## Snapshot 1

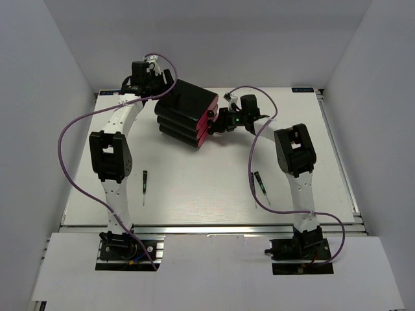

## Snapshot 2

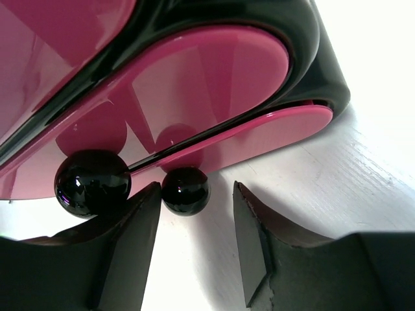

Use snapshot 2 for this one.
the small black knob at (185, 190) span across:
1 inch
